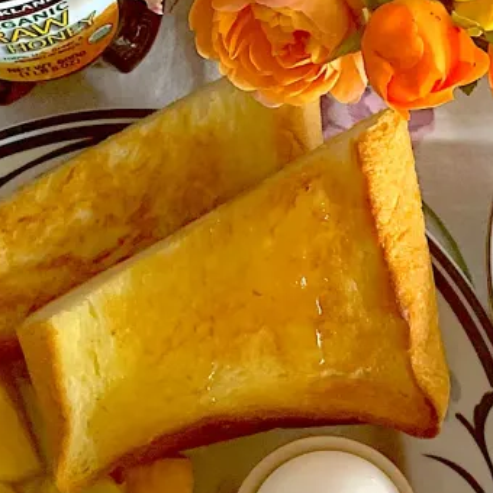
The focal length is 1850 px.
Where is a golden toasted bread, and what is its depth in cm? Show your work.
Position in the image: (251, 319)
Edges: (36, 421), (425, 241)
Apparent size = √((425 − 36)² + (421 − 241)²) = 429 px
True size ≈ 11.2 cm
Depth = focal length × true size ÷ apparent size = 1850 × 11.2 ÷ 429 = 48.3 cm
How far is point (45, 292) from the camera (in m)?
0.500
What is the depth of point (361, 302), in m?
0.479
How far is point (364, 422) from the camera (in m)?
0.498
